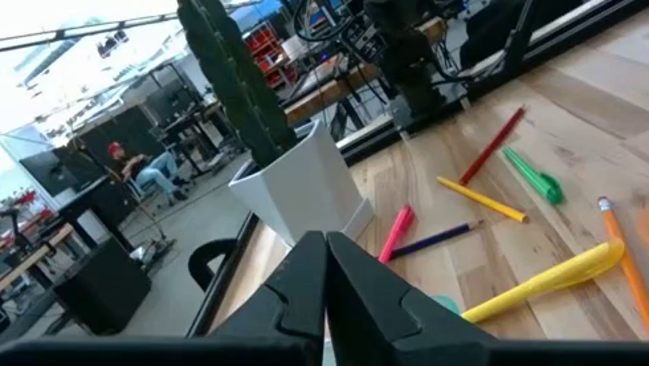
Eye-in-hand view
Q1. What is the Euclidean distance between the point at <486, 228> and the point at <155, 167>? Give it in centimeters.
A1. 567.3

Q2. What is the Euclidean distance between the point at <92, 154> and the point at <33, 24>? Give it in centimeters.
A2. 161.0

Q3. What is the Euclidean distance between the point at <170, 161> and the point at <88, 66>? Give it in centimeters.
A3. 157.1

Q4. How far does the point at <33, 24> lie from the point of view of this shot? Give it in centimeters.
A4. 461.9

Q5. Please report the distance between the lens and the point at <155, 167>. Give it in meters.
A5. 5.550

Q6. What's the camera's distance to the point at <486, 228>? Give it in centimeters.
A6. 41.8

